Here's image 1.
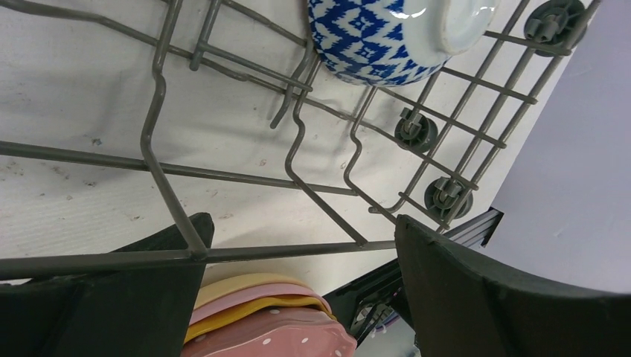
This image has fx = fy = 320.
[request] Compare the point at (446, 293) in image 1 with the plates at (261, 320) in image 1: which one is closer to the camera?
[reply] the point at (446, 293) in image 1
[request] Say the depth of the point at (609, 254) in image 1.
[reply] 523 millimetres
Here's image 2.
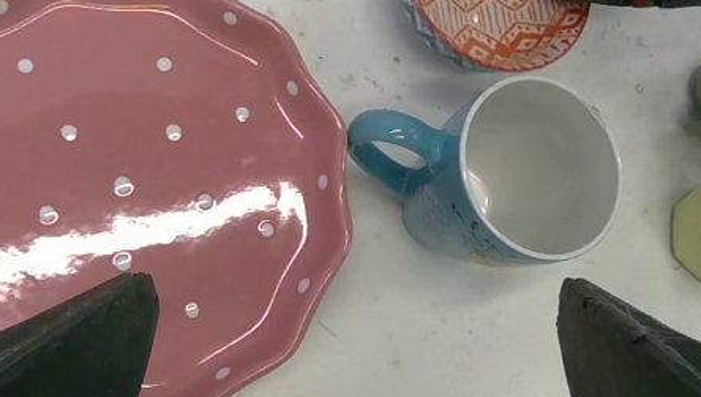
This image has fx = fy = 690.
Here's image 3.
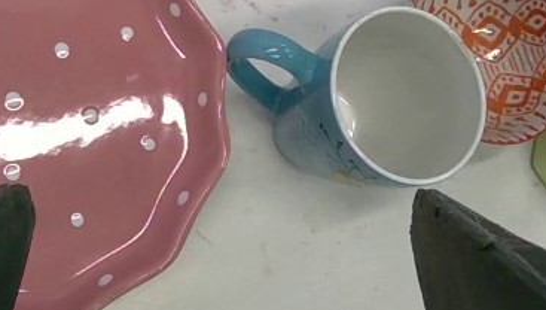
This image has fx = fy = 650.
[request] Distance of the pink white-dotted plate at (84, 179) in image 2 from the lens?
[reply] 287 millimetres
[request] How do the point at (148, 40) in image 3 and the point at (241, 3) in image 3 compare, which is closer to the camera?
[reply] the point at (148, 40) in image 3
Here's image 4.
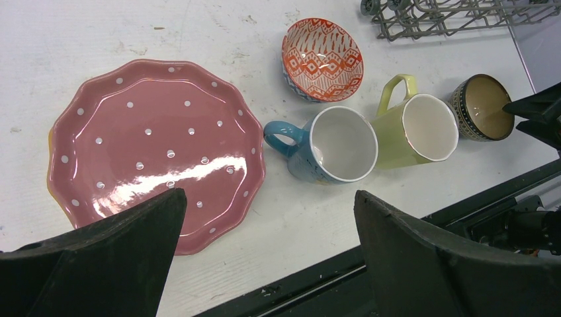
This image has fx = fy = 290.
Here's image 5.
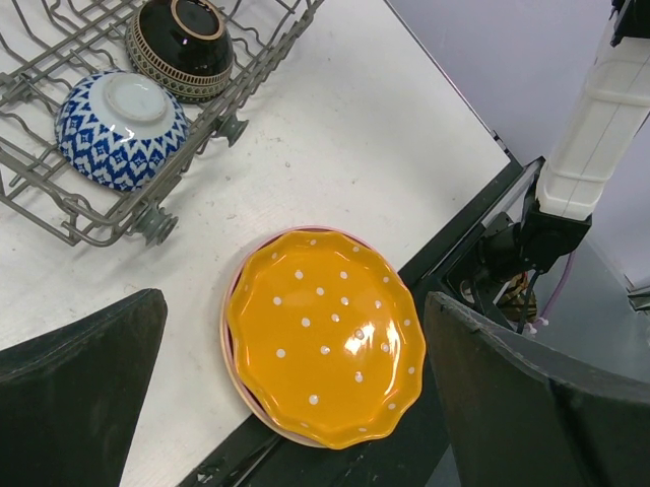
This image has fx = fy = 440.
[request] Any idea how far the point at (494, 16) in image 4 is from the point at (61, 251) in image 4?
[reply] 812 millimetres
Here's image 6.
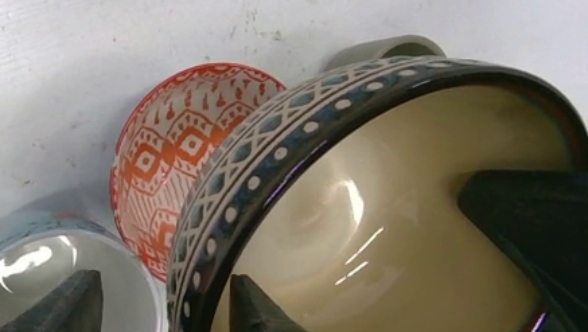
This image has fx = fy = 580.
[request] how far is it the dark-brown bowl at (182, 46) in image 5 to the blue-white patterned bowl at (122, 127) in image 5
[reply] 117 millimetres
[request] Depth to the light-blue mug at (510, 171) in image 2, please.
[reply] 360 millimetres
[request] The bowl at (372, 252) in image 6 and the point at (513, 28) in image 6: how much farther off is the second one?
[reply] 278 millimetres
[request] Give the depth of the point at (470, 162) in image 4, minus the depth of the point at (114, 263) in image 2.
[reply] 218 millimetres
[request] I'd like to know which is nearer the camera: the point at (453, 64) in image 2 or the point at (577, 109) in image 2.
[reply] the point at (577, 109) in image 2
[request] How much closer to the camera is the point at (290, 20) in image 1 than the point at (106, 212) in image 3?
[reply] 112 millimetres
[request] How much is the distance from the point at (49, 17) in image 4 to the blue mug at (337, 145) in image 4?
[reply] 364 millimetres
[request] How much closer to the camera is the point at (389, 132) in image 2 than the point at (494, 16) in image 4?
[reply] 311 millimetres
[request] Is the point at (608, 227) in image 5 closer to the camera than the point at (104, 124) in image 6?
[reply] nope
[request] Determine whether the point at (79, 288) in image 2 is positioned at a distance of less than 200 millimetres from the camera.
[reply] nope
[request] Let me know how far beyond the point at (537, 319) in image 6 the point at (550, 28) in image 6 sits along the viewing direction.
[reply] 312 millimetres
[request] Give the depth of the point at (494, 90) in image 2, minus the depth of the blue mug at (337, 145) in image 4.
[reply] -68 millimetres
